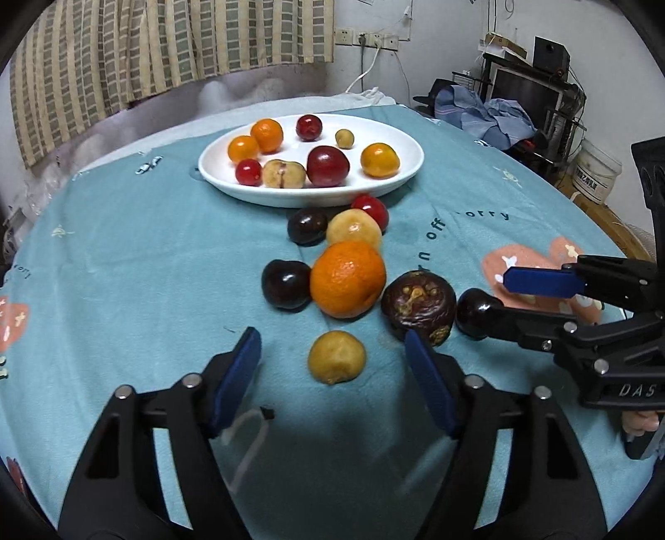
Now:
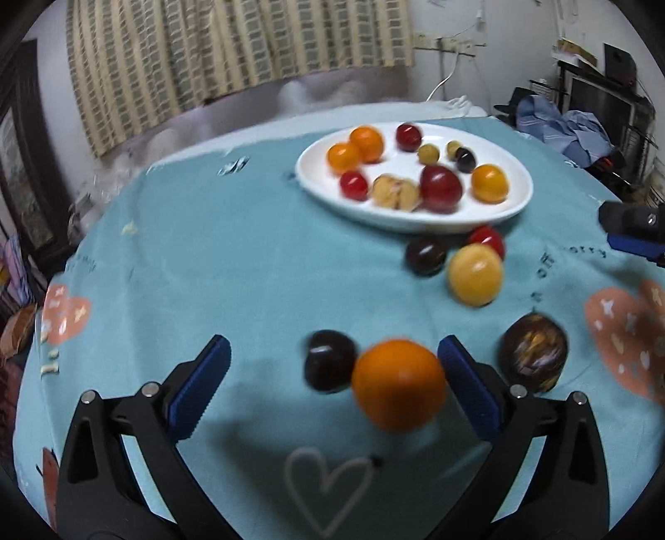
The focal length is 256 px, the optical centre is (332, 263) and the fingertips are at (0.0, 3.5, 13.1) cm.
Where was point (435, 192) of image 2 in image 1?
[319, 169]
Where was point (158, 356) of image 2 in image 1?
[86, 340]
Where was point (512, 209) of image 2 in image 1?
[398, 179]
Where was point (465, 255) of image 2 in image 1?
[340, 219]
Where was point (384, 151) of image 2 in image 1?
[283, 141]
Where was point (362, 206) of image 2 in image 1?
[251, 188]
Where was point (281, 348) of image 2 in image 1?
[182, 317]
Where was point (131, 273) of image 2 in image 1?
[60, 268]
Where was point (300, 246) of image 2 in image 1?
[200, 228]
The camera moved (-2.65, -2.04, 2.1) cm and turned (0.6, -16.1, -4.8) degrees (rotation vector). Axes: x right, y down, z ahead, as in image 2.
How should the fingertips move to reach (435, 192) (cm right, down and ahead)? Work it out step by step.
In image 1: (319, 169)
Lens distortion: too large to triangulate
Estimated depth ≈ 19.1 cm
Right of the camera ≈ 8.4 cm
Down from the camera ≈ -5.8 cm
Offset = (right, down, depth) - fingertips = (8.4, -5.8, 19.1) - (0.0, 3.5, 13.1) = (8.4, -9.3, 6.0) cm
Between the fingers? no
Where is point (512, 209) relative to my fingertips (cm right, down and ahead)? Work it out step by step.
In image 1: (398, 179)
Lens distortion: too large to triangulate
Estimated depth ≈ 15.7 cm
Right of the camera ≈ 13.8 cm
Down from the camera ≈ -4.2 cm
Offset = (right, down, depth) - fingertips = (13.8, -4.2, 15.7) - (0.0, 3.5, 13.1) = (13.8, -7.7, 2.6) cm
Between the fingers? no
